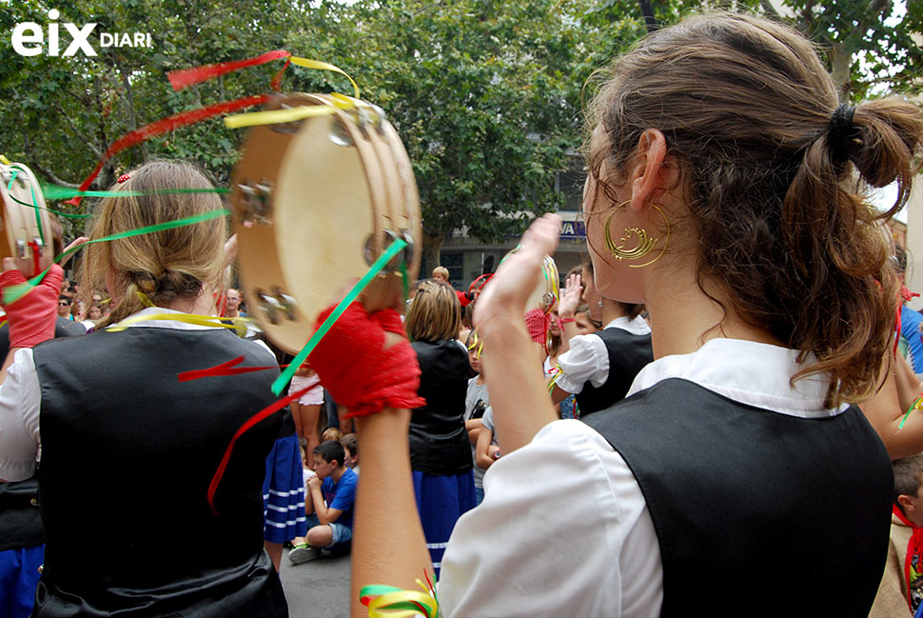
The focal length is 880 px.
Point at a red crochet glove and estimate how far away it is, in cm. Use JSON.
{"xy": [366, 362], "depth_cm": 65.3}
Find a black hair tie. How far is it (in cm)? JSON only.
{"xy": [841, 132], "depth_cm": 65.6}
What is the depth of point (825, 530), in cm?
59.9
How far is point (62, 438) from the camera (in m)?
0.998
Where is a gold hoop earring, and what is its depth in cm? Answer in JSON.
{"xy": [641, 242], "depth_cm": 70.9}
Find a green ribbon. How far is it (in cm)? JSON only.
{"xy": [337, 314], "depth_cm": 63.1}
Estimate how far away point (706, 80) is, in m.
0.681
